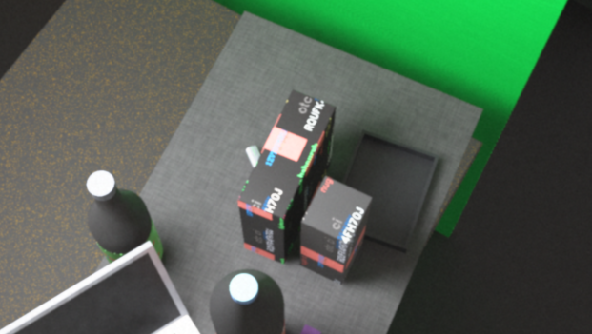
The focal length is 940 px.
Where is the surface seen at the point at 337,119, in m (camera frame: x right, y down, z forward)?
(0.065, -0.074, 1.451)

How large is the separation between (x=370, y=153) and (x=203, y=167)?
25.4 centimetres

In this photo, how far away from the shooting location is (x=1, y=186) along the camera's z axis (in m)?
1.406

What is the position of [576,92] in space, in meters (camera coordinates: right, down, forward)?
(0.747, -0.198, 2.472)

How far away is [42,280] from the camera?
135.0 centimetres

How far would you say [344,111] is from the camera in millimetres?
1456

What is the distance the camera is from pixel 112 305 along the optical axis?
1202mm

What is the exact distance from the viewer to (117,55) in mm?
1492

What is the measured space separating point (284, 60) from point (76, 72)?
0.325 meters

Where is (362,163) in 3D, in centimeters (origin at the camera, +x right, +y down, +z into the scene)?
(10.1, -0.6, 142.0)

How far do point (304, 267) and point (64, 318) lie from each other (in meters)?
0.358

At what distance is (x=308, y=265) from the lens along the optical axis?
134.1 centimetres

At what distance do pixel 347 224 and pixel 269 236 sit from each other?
13.4 centimetres

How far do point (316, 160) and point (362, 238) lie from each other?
0.151 meters

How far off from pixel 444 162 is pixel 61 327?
61.2cm

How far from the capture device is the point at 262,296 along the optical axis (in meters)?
1.057

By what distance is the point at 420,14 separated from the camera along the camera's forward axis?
1.556 metres

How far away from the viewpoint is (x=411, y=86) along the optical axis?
58.05 inches
